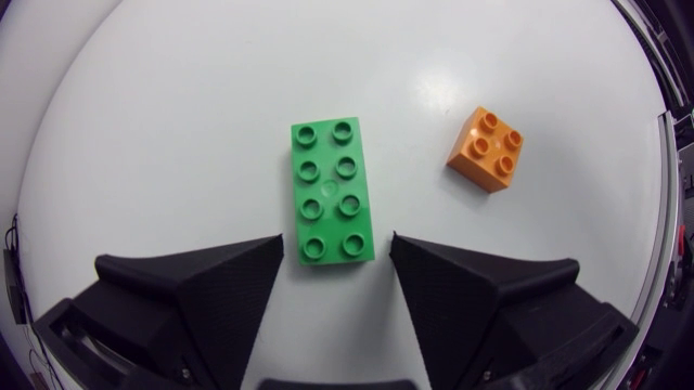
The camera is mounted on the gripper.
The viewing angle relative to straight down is 8°.
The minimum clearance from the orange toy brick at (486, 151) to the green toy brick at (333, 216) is 42 mm.
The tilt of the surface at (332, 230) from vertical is 88°.
